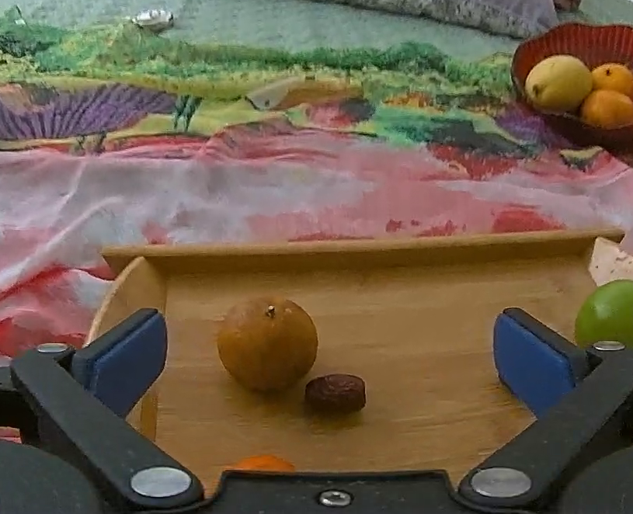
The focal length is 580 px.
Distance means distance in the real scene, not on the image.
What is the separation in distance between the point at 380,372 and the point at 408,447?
0.169 feet

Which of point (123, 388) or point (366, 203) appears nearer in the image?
point (123, 388)

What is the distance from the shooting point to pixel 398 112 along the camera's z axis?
0.567 metres

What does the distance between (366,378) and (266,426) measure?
0.064m

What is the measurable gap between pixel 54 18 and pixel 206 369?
0.749 m

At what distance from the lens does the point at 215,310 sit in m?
0.349

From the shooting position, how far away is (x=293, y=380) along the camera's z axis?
298 millimetres

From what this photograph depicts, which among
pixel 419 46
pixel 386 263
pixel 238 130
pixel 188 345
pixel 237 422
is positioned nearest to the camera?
pixel 237 422

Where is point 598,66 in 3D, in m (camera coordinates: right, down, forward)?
(0.350, -0.227, 0.629)

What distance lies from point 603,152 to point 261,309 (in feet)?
1.320

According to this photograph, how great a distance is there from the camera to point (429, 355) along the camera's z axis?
13.06 inches

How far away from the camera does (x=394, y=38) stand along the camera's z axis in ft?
2.602

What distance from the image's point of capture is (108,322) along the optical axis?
0.299 meters

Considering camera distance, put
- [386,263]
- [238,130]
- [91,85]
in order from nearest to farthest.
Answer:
[386,263]
[238,130]
[91,85]

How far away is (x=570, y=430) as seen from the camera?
72mm

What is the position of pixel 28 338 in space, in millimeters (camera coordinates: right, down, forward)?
(-170, 53, 313)

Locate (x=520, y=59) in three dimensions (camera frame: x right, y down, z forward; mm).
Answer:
(242, -229, 626)

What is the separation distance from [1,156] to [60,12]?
511mm

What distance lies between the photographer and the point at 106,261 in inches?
14.07

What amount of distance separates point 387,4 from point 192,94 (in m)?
0.454

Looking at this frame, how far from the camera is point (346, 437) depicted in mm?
288

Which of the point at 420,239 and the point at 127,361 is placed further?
the point at 420,239

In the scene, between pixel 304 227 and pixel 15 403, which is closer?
pixel 15 403
